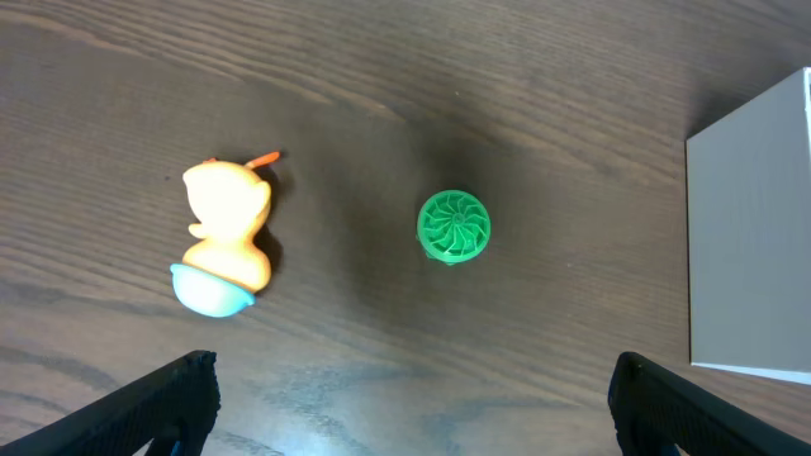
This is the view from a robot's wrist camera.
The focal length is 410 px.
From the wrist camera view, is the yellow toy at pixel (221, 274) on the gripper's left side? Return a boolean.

True

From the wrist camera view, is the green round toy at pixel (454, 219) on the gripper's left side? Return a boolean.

False

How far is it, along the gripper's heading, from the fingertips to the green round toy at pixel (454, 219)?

Around 18.9 cm

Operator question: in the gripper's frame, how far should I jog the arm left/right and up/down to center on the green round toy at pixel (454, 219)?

Right: 3.2 cm / down: 4.8 cm

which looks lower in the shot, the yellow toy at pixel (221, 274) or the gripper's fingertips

The gripper's fingertips

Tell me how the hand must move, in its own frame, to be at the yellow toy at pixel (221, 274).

Left: 11.4 cm / down: 6.3 cm / forward: 14.2 cm

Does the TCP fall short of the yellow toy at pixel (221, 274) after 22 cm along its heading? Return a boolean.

False

